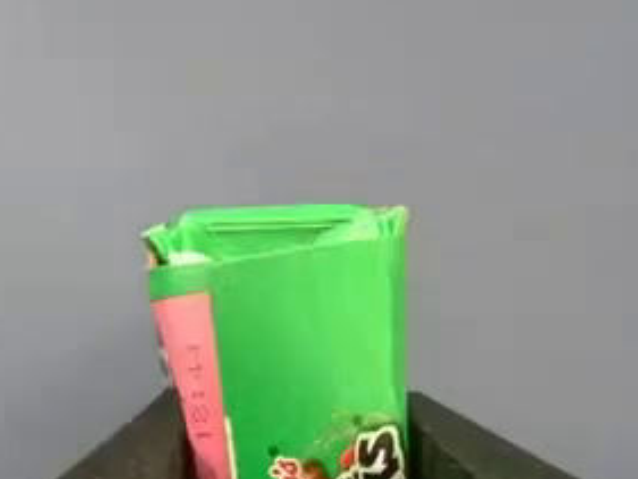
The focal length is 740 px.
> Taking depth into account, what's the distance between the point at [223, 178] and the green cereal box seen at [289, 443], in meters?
0.195
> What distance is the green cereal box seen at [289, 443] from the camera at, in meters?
0.086
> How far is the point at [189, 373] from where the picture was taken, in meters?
0.088
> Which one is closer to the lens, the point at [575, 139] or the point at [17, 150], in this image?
point at [17, 150]
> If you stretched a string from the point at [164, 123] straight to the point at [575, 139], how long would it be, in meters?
0.167
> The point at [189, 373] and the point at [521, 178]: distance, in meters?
0.242
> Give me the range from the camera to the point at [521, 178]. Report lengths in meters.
0.307
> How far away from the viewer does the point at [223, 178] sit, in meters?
0.273
